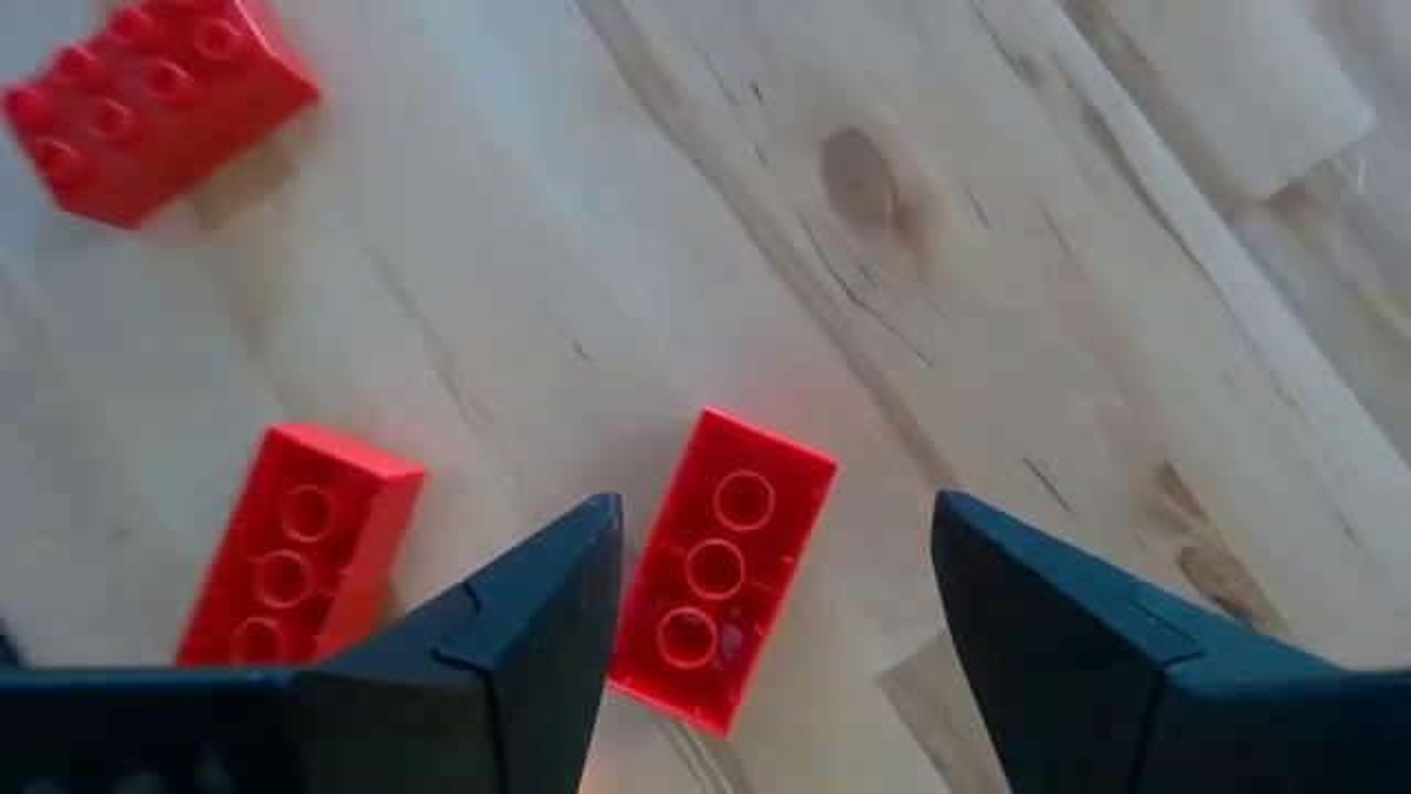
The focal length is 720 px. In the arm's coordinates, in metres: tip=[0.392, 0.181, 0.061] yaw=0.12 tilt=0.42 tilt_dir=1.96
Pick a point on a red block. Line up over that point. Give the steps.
Red block: at (752, 481)
Where the gripper would land: (794, 493)
Offset right in the image ≈ -0.009 m
Offset up in the image ≈ 0.002 m
Image right, in the arm's axes = (cos(yaw), sin(yaw)) = (cos(0.12), sin(0.12)) = (0.993, 0.120)
Image up, in the arm's axes = (-sin(yaw), cos(yaw)) = (-0.120, 0.993)
Move = offset right * image right + offset up * image up = -0.009 * (0.993, 0.120) + 0.002 * (-0.120, 0.993) = (-0.009, 0.001) m
Target = tip + move = (0.392, 0.181) + (-0.009, 0.001) = (0.383, 0.182) m
Distance to move = sqrt((-0.009)^2 + 0.001^2) = 0.009 m
Lined up already (within 0.02 m)? 0.009 < 0.02, so yes
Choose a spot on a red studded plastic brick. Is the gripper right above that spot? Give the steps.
Red studded plastic brick: at (292, 594)
Where the gripper would land: (794, 493)
Offset right in the image ≈ -0.115 m
Offset up in the image ≈ -0.024 m
Image right, in the arm's axes = (cos(yaw), sin(yaw)) = (cos(0.12), sin(0.12)) = (0.993, 0.120)
Image up, in the arm's axes = (-sin(yaw), cos(yaw)) = (-0.120, 0.993)
Move = offset right * image right + offset up * image up = -0.115 * (0.993, 0.120) + (-0.024) * (-0.120, 0.993) = (-0.111, -0.038) m
Target = tip + move = (0.392, 0.181) + (-0.111, -0.038) = (0.281, 0.143) m
Distance to move = sqrt((-0.111)^2 + (-0.038)^2) = 0.117 m
Lined up (within 0.02 m)? 0.117 >= 0.02, so no
